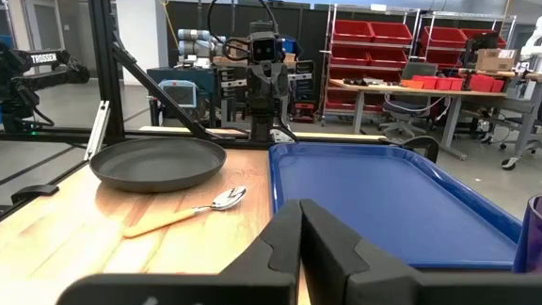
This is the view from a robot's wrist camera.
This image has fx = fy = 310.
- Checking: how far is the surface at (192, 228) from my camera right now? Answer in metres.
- I'd estimate 0.420 metres.
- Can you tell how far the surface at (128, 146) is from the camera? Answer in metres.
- 0.646 metres or so.
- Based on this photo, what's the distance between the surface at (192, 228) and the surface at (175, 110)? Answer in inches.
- That's roughly 15.2 inches.
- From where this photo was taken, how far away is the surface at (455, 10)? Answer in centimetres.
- Roughly 441.8 centimetres.
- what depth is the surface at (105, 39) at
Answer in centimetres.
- Roughly 65.8 centimetres.
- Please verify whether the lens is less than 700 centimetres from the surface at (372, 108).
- yes
